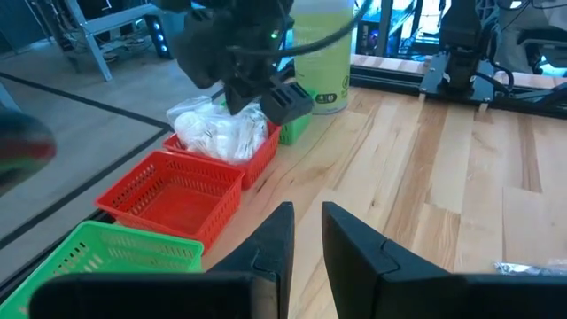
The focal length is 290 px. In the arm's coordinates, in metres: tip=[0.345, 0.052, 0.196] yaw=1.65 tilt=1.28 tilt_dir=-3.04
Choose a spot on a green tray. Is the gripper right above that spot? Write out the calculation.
Green tray: at (103, 247)
Going straight down, the gripper lands: below the picture
Offset right in the picture ~ -0.234 m
Offset up in the picture ~ 0.126 m
Picture right, in the arm's axes = (cos(yaw), sin(yaw)) = (cos(1.65), sin(1.65)) = (-0.079, 0.997)
Picture up, in the arm's axes = (-sin(yaw), cos(yaw)) = (-0.997, -0.079)
Move = offset right * picture right + offset up * picture up = -0.234 * (-0.079, 0.997) + 0.126 * (-0.997, -0.079) = (-0.107, -0.243) m
New position = tip + move = (0.345, 0.052) + (-0.107, -0.243) = (0.238, -0.191) m
Length of the move = sqrt((-0.107)**2 + (-0.243)**2) = 0.266 m
Lined up (within 0.02 m)? 0.266 >= 0.02, so no
